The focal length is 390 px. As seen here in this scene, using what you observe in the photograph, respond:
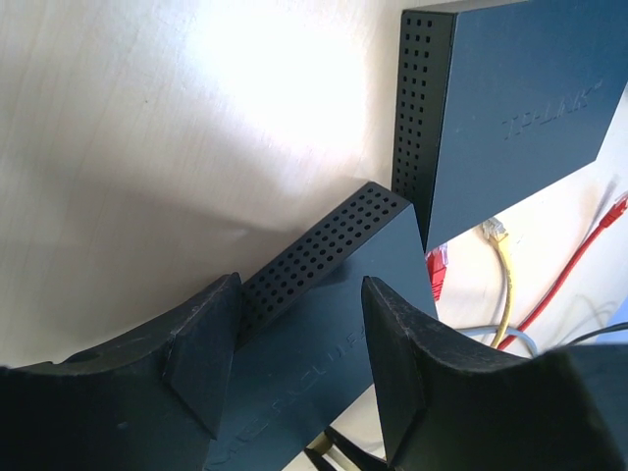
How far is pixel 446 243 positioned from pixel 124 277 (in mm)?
179

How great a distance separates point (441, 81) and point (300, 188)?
0.06 m

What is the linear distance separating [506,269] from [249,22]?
26.9 cm

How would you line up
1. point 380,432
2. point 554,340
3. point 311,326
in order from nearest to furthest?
point 311,326
point 380,432
point 554,340

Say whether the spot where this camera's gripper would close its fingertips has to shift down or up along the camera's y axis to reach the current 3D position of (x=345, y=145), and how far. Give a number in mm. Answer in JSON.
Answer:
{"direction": "up", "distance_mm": 54}

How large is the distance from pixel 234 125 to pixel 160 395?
0.269 feet

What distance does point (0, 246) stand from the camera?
3.97 inches

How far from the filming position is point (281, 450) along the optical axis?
0.589 feet

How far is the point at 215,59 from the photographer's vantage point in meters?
0.11

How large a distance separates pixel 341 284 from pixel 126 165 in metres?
0.09

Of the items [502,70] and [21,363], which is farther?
[502,70]

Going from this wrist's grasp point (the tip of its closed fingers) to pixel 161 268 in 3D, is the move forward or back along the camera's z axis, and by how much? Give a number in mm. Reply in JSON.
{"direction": "back", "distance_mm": 19}

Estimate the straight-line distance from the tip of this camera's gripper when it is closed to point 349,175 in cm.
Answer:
4.9

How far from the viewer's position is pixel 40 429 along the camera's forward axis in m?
0.05

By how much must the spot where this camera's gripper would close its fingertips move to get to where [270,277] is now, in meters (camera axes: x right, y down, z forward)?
(-0.012, -0.002, 0.002)

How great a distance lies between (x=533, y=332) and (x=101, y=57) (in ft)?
1.62

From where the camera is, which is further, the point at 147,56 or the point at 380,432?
the point at 380,432

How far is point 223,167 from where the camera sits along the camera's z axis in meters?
0.13

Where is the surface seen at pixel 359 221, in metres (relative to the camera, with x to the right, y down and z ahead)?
(0.017, -0.008, 0.156)

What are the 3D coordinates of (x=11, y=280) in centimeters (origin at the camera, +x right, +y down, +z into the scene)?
(-8.5, 1.1, 10.6)

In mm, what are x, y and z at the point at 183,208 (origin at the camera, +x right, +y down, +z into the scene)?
(-43, -11, 125)

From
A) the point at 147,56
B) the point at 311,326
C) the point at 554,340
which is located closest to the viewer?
the point at 147,56

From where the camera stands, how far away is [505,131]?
0.552 ft

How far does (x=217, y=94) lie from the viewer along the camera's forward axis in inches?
4.50

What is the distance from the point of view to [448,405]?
5.8 cm

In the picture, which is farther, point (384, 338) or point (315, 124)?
point (315, 124)

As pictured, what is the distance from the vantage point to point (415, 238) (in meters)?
0.16
